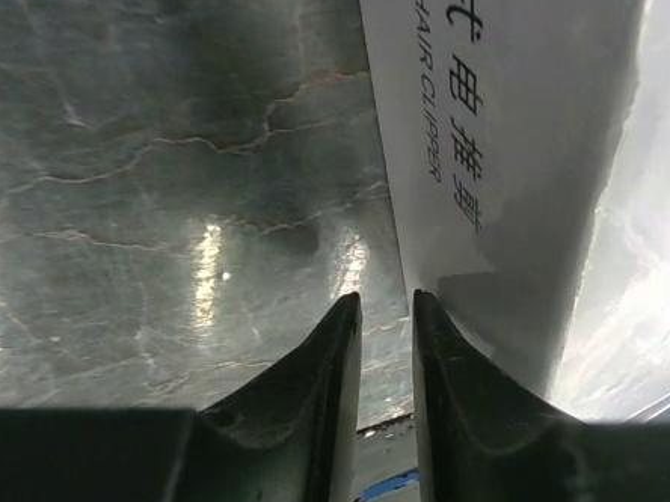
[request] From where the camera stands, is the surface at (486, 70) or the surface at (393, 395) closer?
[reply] The nearer to the camera, of the surface at (486, 70) and the surface at (393, 395), is the surface at (486, 70).
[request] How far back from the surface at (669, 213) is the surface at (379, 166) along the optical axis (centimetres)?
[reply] The depth gap between the surface at (669, 213) and the farther surface at (379, 166) is 6.0cm.
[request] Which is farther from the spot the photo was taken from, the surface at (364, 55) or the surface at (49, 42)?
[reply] Of the surface at (364, 55) and the surface at (49, 42), the more remote from the camera is the surface at (364, 55).
